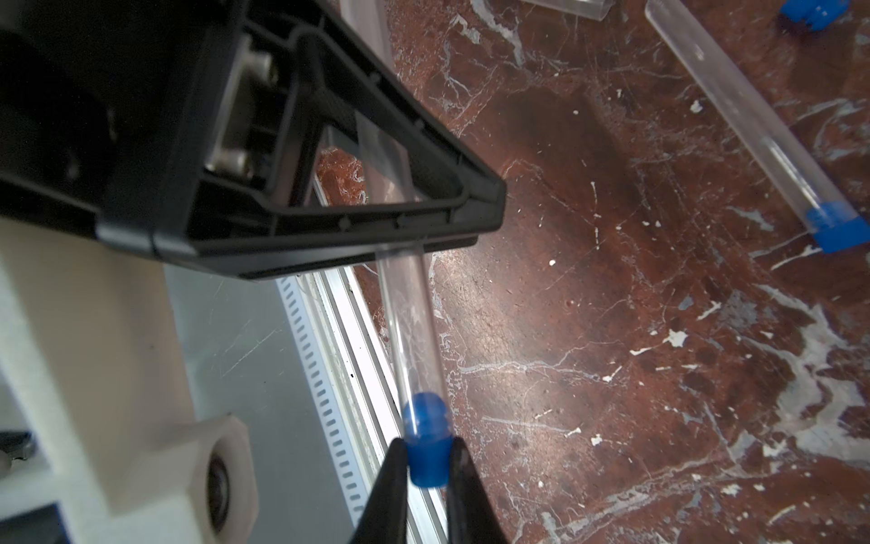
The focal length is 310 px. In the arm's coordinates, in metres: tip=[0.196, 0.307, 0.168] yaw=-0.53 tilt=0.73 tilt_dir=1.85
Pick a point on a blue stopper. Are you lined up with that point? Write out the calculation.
Blue stopper: pixel (430, 439)
Where the gripper would land, going straight down: (426, 449)
Gap right in the picture ≈ 0.005 m
Gap up in the picture ≈ 0.007 m
Picture right, in the arm's axes = (cos(yaw), sin(yaw)) = (cos(-0.53), sin(-0.53)) = (0.863, -0.506)
Picture up, in the arm's axes = (-sin(yaw), cos(yaw)) = (0.506, 0.863)
Move = gap right × picture right + gap up × picture up = 0.005 × (0.863, -0.506) + 0.007 × (0.506, 0.863) = (0.008, 0.004) m
Goal = tip + move = (0.196, 0.307) + (0.008, 0.004) = (0.204, 0.311) m
Distance to move = √(0.008² + 0.004²) = 0.009 m
Lined up (within 0.02 m)? 0.009 < 0.02, so yes
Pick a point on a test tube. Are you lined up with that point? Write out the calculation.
Test tube: pixel (768, 140)
Where the gripper would land, going straight down: (426, 449)
Gap right in the picture ≈ 0.114 m
Gap up in the picture ≈ 0.119 m
Picture right, in the arm's axes = (cos(yaw), sin(yaw)) = (cos(-0.53), sin(-0.53)) = (0.863, -0.506)
Picture up, in the arm's axes = (-sin(yaw), cos(yaw)) = (0.506, 0.863)
Move = gap right × picture right + gap up × picture up = 0.114 × (0.863, -0.506) + 0.119 × (0.506, 0.863) = (0.159, 0.045) m
Goal = tip + move = (0.196, 0.307) + (0.159, 0.045) = (0.355, 0.352) m
Distance to move = √(0.159² + 0.045²) = 0.165 m
Lined up (within 0.02 m)? 0.165 ≥ 0.02, so no
